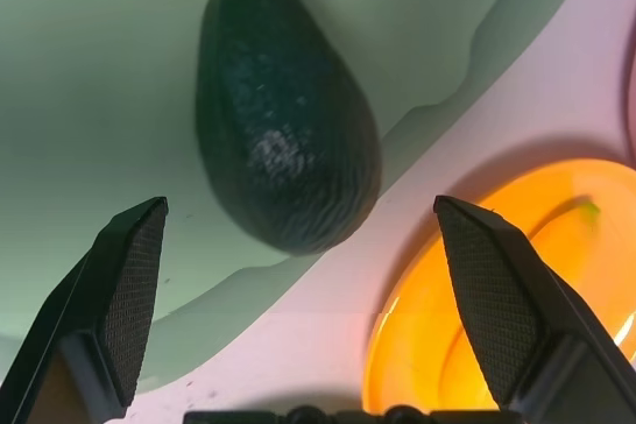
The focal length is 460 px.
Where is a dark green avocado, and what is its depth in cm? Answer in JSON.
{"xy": [289, 141], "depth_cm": 13.6}
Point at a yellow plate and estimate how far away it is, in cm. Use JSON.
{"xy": [577, 207], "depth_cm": 22.9}
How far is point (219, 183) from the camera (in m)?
0.157
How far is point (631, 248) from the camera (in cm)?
25.0
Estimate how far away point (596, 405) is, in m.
0.070
